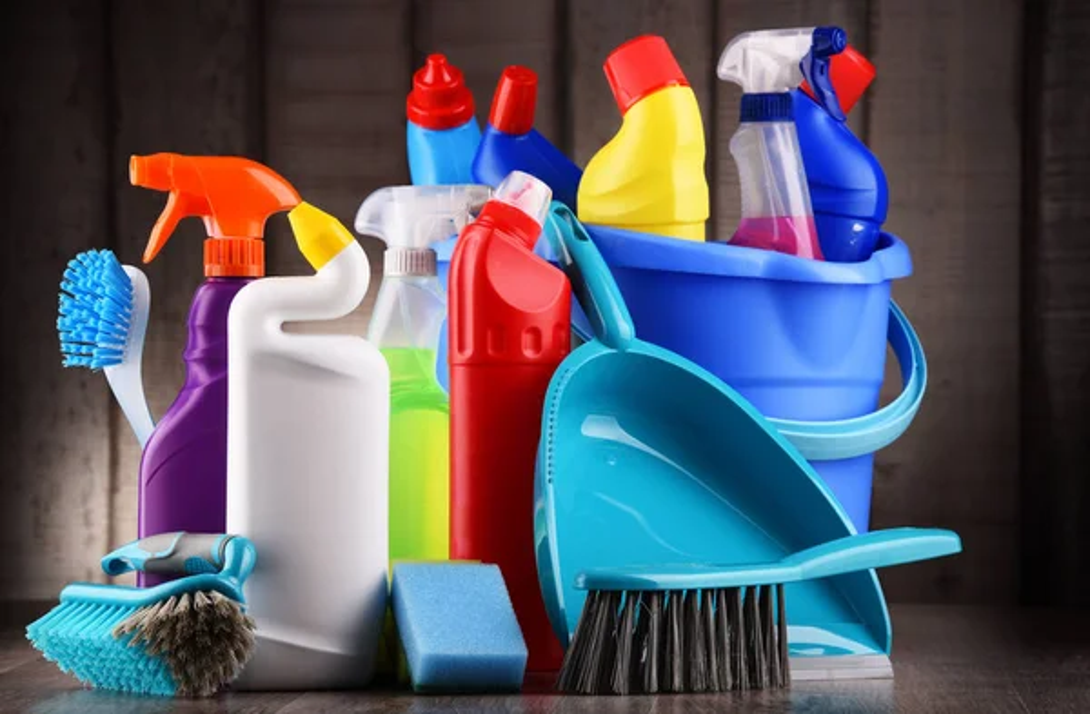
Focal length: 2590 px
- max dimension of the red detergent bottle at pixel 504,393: 0.28 m
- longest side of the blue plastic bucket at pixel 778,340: 0.30 m
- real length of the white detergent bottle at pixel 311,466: 0.26 m
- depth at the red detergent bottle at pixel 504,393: 1.48 m
